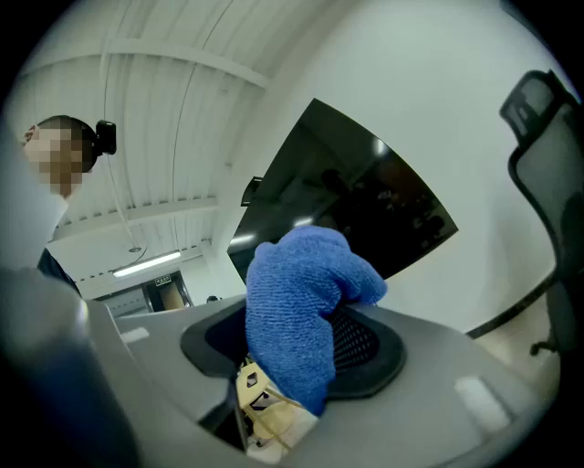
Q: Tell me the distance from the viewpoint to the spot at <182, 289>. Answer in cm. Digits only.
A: 254.9
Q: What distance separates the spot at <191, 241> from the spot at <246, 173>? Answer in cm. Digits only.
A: 219.9
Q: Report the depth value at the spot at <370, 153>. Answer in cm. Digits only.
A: 38.3
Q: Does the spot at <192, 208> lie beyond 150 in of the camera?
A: no
